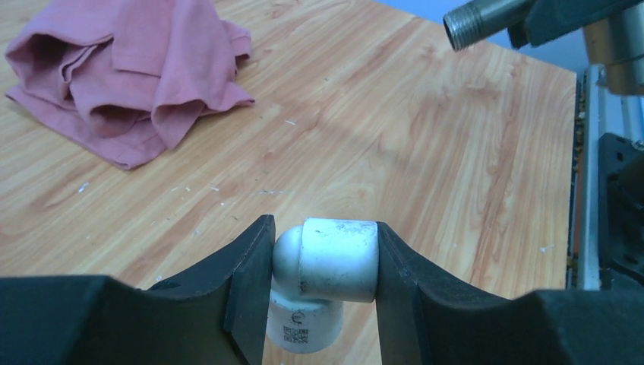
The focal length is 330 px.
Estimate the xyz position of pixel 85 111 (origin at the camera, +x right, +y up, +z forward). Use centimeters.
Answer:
(-18.4, 5.6, 24.6)

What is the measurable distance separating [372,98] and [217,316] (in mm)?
333

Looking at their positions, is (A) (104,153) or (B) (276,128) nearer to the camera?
(A) (104,153)

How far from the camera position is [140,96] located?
0.911 ft

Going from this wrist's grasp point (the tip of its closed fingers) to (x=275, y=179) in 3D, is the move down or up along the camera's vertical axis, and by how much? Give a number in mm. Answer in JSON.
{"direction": "up", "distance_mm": 24}

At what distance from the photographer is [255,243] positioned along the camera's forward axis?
0.358 ft

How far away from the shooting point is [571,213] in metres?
0.300

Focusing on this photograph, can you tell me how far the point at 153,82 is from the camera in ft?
0.966

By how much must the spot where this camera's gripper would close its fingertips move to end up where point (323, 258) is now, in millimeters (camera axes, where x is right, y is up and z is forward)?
(-1, -8, -27)

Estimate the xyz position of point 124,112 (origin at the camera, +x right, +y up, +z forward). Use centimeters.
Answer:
(-17.2, 6.2, 27.5)

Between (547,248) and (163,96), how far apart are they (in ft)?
1.083

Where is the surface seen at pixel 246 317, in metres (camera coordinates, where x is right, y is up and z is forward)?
(-0.023, -0.037, 0.092)

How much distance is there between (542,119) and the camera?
391 mm

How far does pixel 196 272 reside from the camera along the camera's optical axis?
8.5cm

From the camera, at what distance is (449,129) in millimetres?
351

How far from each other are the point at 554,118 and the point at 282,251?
1.345 ft

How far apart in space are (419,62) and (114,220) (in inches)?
15.48

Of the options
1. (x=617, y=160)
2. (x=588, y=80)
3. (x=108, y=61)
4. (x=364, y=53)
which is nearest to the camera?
(x=108, y=61)

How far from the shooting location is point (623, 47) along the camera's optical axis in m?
0.146

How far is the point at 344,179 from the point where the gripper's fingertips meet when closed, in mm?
139

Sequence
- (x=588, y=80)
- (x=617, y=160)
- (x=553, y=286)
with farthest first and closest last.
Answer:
1. (x=588, y=80)
2. (x=617, y=160)
3. (x=553, y=286)

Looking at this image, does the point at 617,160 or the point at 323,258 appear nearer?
the point at 323,258

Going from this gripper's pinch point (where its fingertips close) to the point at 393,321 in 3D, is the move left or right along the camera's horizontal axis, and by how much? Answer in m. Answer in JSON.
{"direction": "right", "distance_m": 0.021}

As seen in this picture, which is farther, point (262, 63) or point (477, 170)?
point (262, 63)

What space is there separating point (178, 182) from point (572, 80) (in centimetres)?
53.4

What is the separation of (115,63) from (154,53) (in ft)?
0.114

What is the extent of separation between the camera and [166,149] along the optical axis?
0.280 metres
